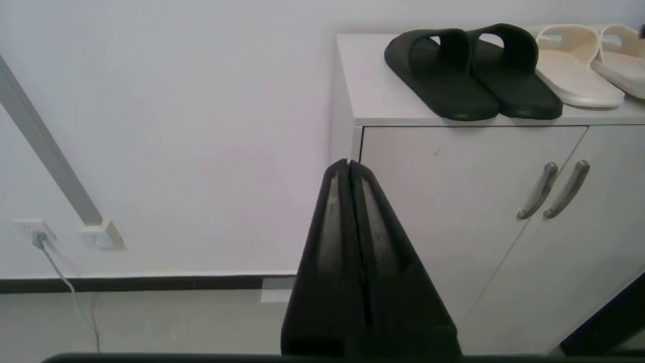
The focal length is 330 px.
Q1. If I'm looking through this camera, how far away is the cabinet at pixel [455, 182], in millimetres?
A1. 435 millimetres.

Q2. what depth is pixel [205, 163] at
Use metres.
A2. 0.771 metres.

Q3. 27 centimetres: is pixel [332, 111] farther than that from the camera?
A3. Yes.

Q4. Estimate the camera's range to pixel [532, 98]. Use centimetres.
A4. 37.8 centimetres.

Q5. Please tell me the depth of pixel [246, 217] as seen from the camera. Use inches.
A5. 35.1 inches.

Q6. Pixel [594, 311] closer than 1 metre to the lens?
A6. Yes.

